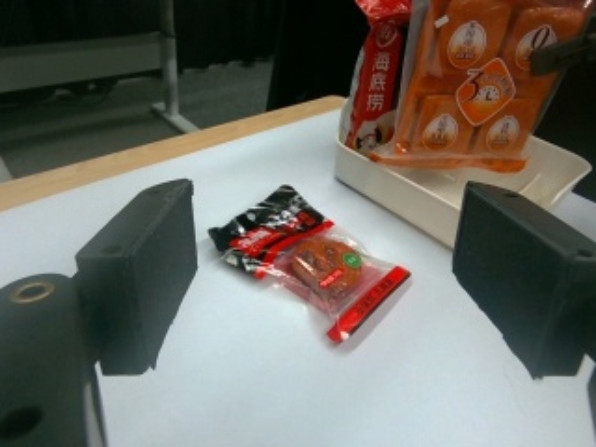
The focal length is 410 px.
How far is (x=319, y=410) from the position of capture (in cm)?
26.0

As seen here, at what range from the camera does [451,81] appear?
35.7 centimetres

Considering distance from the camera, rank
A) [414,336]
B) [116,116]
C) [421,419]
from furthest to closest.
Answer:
[116,116], [414,336], [421,419]

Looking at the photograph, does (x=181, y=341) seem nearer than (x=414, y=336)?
Yes

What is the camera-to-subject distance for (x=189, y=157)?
0.48 meters

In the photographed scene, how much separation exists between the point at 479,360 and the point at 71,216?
0.37 meters

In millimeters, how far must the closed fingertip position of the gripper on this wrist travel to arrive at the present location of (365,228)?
318

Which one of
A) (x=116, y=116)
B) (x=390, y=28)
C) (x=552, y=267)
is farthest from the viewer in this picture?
(x=116, y=116)

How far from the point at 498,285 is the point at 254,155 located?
0.43 metres

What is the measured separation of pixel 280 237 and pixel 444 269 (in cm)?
16.1

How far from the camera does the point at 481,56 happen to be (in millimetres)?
345

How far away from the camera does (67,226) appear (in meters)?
0.36

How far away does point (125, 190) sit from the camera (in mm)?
409

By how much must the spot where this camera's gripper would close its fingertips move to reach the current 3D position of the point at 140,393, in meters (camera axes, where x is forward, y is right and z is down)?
(0.144, -0.104, 0.111)

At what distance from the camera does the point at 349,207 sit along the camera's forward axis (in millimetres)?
442

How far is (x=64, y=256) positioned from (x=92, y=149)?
1.51 meters

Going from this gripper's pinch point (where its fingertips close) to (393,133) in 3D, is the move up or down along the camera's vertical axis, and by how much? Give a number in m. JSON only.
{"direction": "up", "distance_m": 0.087}

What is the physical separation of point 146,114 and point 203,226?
177.9 cm

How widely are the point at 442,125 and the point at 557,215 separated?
0.731 ft

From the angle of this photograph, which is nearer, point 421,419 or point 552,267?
point 552,267

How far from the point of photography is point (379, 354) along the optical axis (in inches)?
11.80

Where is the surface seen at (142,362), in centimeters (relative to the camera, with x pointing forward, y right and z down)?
(7.9, -3.0, 2.7)

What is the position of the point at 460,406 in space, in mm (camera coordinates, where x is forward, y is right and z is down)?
(276, 112, 126)

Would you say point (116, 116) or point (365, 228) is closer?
point (365, 228)

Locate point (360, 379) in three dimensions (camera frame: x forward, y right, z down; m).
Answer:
(0.282, 0.044, 0.109)

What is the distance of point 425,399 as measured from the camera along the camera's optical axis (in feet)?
0.91

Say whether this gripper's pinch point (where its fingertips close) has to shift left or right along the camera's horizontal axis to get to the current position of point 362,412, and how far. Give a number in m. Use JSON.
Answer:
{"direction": "right", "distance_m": 0.036}
